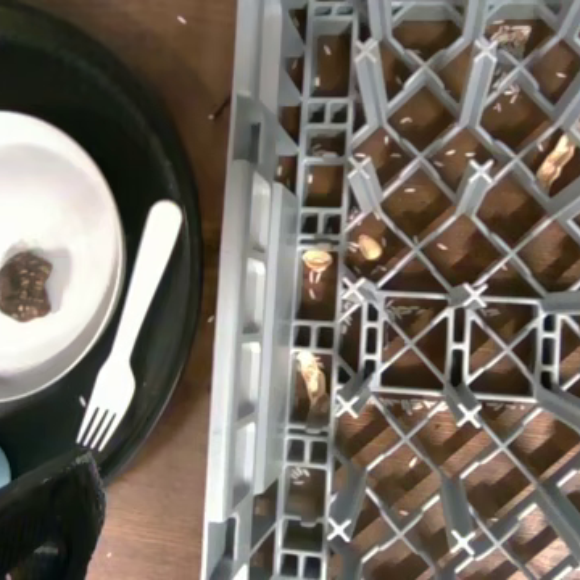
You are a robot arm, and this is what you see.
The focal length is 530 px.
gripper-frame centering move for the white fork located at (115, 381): Left 14.9 cm; down 11.8 cm
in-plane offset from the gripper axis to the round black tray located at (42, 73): Left 21.2 cm; up 5.9 cm
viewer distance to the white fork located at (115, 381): 32.9 cm
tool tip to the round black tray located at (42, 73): 38.0 cm
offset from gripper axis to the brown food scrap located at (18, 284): Left 21.4 cm; down 6.5 cm
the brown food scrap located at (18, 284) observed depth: 33.5 cm
